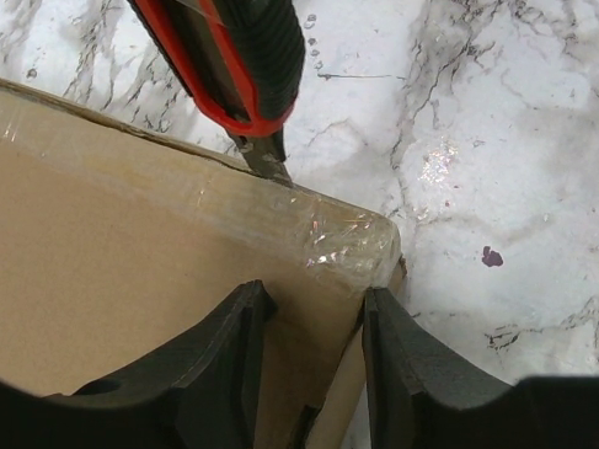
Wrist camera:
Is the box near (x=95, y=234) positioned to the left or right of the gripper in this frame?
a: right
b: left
b: left
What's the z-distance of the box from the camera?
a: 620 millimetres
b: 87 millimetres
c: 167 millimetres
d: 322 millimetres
c: 167 millimetres
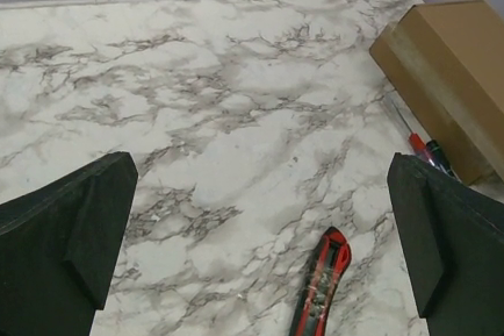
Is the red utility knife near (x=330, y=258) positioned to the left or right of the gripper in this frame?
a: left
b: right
b: right
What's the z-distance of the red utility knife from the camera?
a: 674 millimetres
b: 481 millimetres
b: 481 millimetres
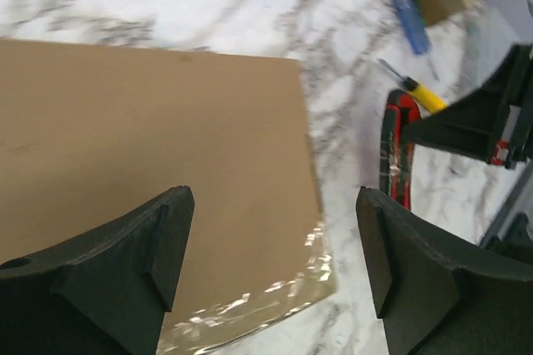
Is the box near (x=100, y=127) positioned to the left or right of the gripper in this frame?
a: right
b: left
b: left
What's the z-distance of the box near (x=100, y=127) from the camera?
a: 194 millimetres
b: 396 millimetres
a: 194 millimetres
